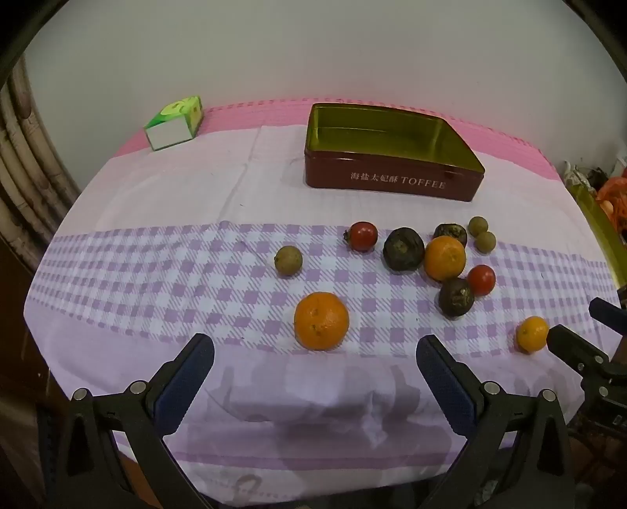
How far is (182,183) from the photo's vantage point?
303mm

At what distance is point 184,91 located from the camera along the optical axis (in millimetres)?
427

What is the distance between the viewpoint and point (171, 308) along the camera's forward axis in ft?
0.643

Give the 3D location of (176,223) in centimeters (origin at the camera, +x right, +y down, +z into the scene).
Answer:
(-16.8, -5.0, 25.7)

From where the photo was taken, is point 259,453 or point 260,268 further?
point 260,268

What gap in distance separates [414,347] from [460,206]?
205mm

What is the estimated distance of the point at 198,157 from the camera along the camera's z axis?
33.9 centimetres

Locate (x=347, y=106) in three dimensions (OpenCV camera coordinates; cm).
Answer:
(5.5, -26.6, 34.0)

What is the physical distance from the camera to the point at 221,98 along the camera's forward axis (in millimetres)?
460

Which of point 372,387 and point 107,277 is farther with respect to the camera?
point 107,277

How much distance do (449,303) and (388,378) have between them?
8.2 cm

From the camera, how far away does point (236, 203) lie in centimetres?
27.0

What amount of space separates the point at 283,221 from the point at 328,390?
0.173 metres

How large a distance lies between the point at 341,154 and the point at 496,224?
0.226 meters

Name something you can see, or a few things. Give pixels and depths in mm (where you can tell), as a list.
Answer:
- large orange (321,320): 162 mm
- open toffee tin (392,180): 265 mm
- tablecloth (157,251): 234 mm
- small orange (532,334)
- lone longan (288,260): 203 mm

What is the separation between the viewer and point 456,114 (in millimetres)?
439

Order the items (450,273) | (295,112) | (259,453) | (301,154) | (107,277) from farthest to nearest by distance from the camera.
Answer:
(295,112) > (301,154) > (107,277) > (450,273) > (259,453)

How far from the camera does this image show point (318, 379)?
0.159m
